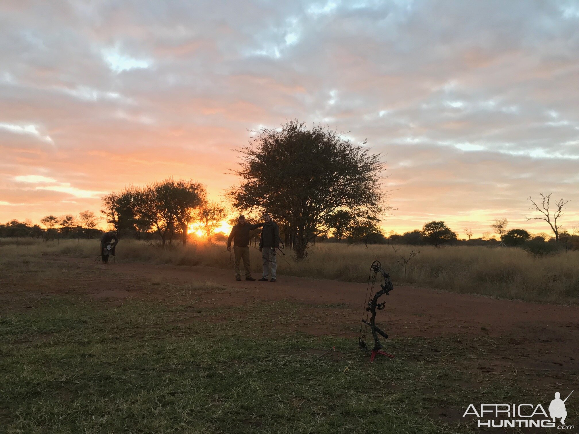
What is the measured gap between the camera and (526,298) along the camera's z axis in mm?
9930

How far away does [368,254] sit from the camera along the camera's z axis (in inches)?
734

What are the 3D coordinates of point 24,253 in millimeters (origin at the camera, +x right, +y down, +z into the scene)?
(-17581, 2389, 25781)

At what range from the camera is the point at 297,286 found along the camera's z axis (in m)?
11.6

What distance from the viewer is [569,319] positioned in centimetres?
741

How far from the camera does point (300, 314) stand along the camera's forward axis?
7375 millimetres

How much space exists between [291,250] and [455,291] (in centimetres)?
877

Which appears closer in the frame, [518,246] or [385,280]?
[385,280]

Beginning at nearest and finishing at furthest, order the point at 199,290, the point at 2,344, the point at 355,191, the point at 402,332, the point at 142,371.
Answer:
the point at 142,371, the point at 2,344, the point at 402,332, the point at 199,290, the point at 355,191

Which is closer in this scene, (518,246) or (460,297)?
(460,297)

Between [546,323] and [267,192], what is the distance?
1211cm

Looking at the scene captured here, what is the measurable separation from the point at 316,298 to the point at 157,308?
3656 millimetres

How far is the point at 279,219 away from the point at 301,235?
1254 millimetres

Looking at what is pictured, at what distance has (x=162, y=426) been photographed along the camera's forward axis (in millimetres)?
2875

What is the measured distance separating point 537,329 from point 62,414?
22.5ft

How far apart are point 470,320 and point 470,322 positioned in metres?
0.23

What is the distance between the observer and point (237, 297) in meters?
9.12

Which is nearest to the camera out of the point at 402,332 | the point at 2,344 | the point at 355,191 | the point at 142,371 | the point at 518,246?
the point at 142,371

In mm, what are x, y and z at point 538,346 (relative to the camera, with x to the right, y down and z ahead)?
(3445, 1795, 5371)

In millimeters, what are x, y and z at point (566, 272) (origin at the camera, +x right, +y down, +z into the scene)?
(8171, 1629, 11461)

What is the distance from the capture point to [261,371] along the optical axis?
409cm

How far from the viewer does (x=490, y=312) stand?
8.04 metres

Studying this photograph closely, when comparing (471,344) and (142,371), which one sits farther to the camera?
(471,344)
